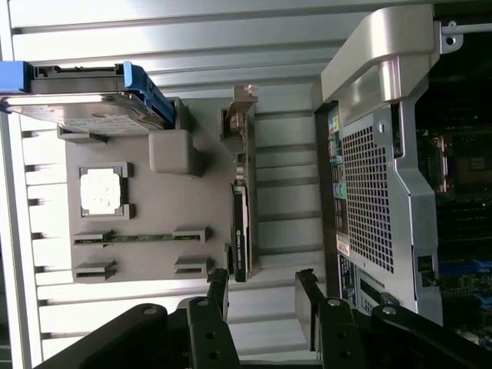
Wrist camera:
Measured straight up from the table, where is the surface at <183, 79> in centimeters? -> 0.0
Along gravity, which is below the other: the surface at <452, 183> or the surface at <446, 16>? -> surface at <452, 183>
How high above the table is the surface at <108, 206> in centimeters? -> 2.4
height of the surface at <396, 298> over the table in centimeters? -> 14.3
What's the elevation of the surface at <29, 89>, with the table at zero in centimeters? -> 15.7
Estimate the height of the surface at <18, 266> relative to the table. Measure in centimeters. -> 0.0
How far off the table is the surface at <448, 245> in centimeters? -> 1.9
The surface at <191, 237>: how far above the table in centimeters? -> 2.9
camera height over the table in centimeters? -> 35.6
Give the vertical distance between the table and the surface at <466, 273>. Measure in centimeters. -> 1.7
